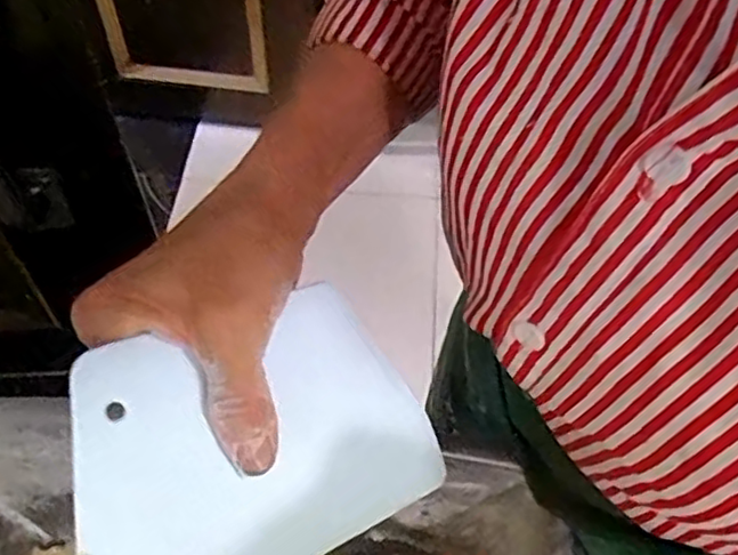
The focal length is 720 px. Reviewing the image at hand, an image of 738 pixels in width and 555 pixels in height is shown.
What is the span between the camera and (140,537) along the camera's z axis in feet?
0.802

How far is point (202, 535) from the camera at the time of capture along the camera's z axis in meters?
0.256

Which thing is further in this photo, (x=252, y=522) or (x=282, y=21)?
(x=282, y=21)

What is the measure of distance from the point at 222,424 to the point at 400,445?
0.271 ft

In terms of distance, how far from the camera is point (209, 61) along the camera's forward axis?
5.738 feet

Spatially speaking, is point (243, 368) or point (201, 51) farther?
point (201, 51)

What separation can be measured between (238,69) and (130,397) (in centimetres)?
167.7

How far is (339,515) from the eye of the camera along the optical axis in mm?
284

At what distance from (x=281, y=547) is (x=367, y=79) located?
0.658 feet

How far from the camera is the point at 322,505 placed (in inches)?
11.10

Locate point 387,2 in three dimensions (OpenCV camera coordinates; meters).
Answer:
(0.009, -0.126, 0.336)

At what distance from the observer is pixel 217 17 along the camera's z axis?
1.639 metres

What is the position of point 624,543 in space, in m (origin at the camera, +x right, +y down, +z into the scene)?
(0.130, 0.135, 0.359)

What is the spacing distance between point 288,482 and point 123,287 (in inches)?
3.76

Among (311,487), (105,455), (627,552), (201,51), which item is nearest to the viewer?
(105,455)

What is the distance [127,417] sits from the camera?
9.96 inches

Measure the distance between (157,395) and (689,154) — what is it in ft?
0.629

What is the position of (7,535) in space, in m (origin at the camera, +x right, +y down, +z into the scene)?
(-0.285, 0.204, 0.578)

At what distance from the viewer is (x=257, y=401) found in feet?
0.847

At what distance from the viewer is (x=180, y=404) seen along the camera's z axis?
0.263 meters

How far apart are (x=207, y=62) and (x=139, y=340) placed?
1.614 metres

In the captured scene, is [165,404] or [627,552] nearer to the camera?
[165,404]

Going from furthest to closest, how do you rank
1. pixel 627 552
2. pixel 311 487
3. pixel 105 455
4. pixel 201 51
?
1. pixel 201 51
2. pixel 627 552
3. pixel 311 487
4. pixel 105 455
